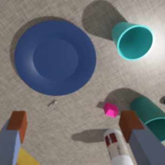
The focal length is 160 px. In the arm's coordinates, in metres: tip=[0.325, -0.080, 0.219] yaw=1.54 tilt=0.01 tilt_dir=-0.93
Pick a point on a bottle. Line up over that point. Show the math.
Bottle: at (116, 148)
Spot straight below the gripper: (66, 34)
Offset right in the picture ≈ 0.143 m
Offset up in the picture ≈ -0.300 m
Picture right, in the arm's axes = (cos(yaw), sin(yaw)) = (cos(1.54), sin(1.54)) = (0.031, 1.000)
Picture up, in the arm's axes = (-sin(yaw), cos(yaw)) = (-1.000, 0.031)
Move = offset right × picture right + offset up × picture up = 0.143 × (0.031, 1.000) + (-0.300) × (-1.000, 0.031) = (0.304, 0.134) m
Goal = tip + move = (0.325, -0.080) + (0.304, 0.134) = (0.629, 0.054) m
Distance to move = √(0.304² + 0.134²) = 0.332 m
Already lined up (within 0.02 m)? 0.332 ≥ 0.02, so no
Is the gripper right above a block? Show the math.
Block: at (110, 110)
Spot straight below the gripper: (66, 34)
Offset right in the picture ≈ 0.121 m
Offset up in the picture ≈ -0.198 m
Picture right, in the arm's axes = (cos(yaw), sin(yaw)) = (cos(1.54), sin(1.54)) = (0.031, 1.000)
Picture up, in the arm's axes = (-sin(yaw), cos(yaw)) = (-1.000, 0.031)
Move = offset right × picture right + offset up × picture up = 0.121 × (0.031, 1.000) + (-0.198) × (-1.000, 0.031) = (0.202, 0.115) m
Goal = tip + move = (0.325, -0.080) + (0.202, 0.115) = (0.527, 0.035) m
Distance to move = √(0.202² + 0.115²) = 0.232 m
Lined up (within 0.02 m)? 0.232 ≥ 0.02, so no
